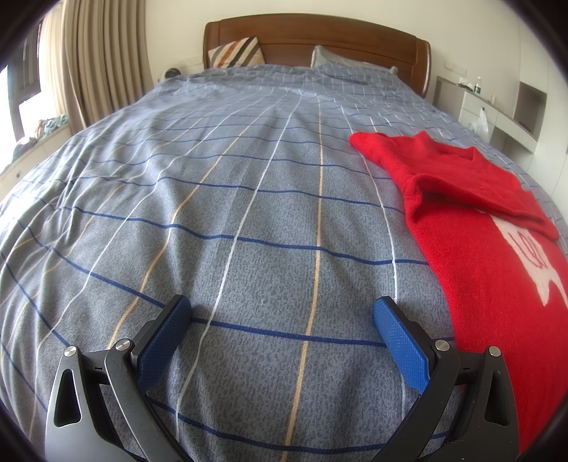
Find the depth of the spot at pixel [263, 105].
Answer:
0.400 metres.
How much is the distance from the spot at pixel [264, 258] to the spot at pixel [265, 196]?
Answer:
0.057 metres.
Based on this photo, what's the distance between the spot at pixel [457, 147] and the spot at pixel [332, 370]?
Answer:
0.426 metres.
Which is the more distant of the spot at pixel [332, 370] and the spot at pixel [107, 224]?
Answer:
The spot at pixel [107, 224].
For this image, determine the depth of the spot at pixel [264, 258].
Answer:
0.113 metres.
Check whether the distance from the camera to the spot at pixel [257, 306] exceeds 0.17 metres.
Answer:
No.
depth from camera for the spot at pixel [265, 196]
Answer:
0.153 metres.
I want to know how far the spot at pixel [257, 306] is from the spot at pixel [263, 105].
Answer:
0.434 metres.
